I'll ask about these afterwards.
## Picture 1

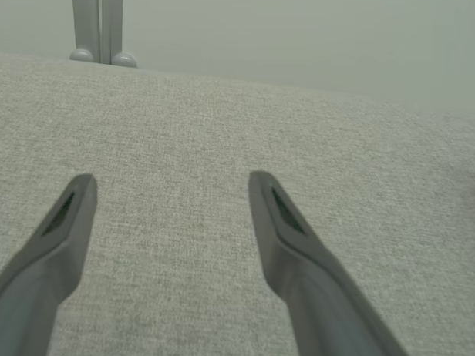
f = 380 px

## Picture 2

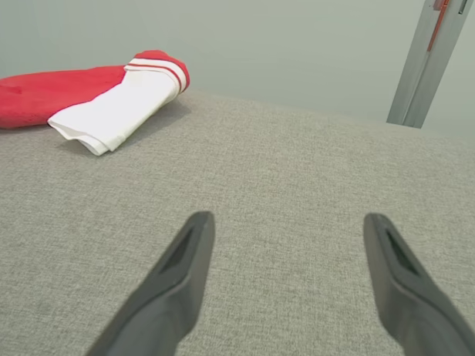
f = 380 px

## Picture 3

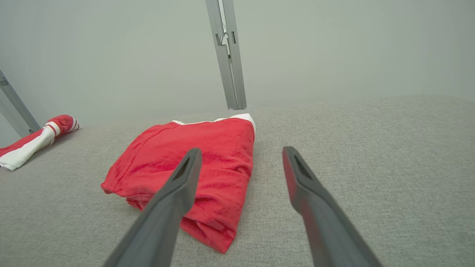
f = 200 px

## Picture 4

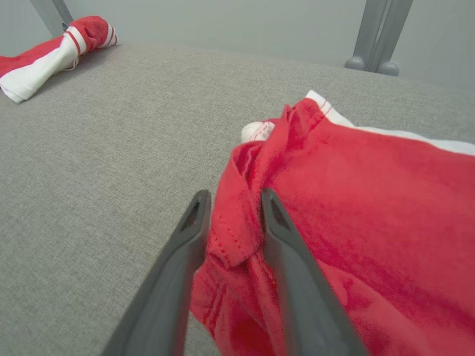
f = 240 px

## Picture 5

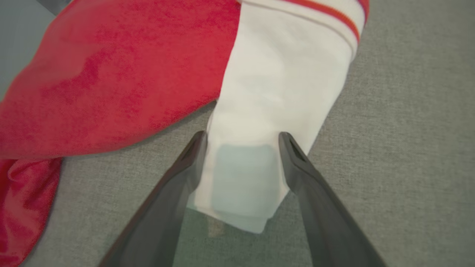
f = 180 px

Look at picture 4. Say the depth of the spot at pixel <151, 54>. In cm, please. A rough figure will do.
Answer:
35 centimeters.
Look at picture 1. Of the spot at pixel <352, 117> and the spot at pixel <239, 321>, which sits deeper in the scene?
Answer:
The spot at pixel <352, 117>.
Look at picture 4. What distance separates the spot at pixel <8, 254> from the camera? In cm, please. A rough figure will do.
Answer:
17 centimeters.
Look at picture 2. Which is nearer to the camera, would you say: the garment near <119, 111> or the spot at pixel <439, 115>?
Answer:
The garment near <119, 111>.
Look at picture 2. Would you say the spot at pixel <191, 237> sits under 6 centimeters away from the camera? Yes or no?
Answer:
No.
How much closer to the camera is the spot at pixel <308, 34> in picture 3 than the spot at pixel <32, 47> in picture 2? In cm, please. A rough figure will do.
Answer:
20 centimeters.
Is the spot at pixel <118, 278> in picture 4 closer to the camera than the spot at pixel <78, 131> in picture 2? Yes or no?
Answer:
Yes.
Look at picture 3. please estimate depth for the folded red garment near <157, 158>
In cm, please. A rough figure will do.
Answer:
24 centimeters.
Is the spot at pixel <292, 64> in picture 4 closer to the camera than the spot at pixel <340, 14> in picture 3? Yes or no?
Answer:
Yes.
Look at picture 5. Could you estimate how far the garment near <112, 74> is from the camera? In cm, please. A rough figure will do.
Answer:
12 centimeters.
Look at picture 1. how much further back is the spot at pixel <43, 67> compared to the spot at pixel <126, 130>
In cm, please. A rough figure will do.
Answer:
5 centimeters.
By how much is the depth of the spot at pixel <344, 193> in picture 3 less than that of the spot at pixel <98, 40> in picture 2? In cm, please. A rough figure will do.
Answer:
57 centimeters.
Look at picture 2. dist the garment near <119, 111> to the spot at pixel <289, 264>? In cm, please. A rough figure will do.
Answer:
21 centimeters.
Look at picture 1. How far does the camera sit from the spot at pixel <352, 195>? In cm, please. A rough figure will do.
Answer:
23 centimeters.
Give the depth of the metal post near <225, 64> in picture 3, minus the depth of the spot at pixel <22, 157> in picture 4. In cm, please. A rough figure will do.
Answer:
48 centimeters.
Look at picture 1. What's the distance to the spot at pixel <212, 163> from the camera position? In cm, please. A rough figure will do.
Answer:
22 centimeters.
